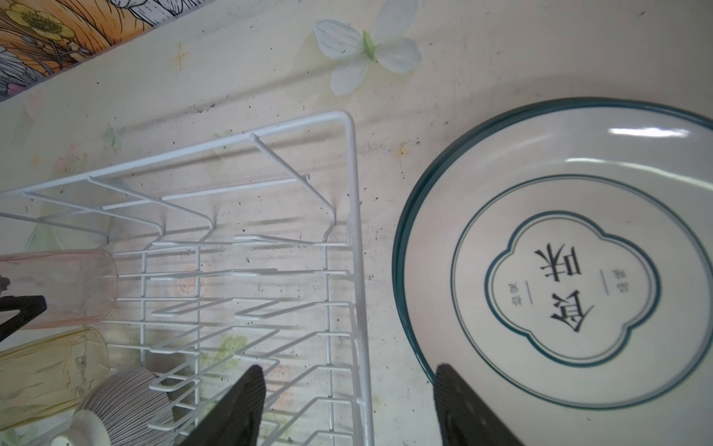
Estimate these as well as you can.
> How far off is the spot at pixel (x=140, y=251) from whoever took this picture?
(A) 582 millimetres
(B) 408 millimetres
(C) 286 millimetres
(C)
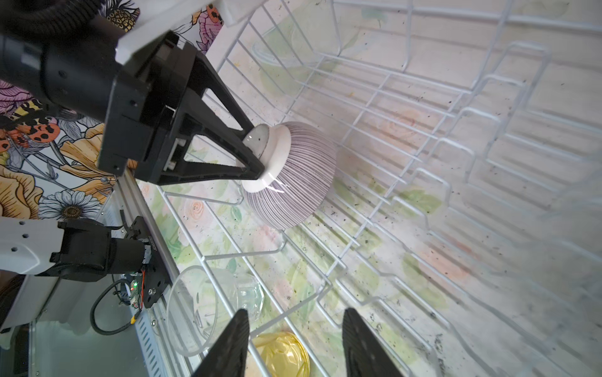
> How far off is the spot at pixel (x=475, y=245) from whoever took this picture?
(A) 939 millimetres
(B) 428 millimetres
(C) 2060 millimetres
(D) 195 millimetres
(D)
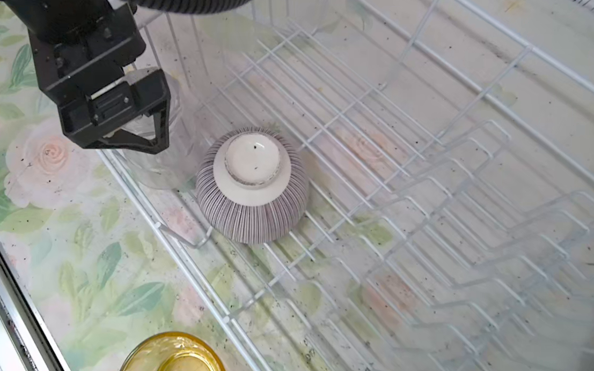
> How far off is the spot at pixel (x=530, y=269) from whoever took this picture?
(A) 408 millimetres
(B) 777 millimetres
(A)
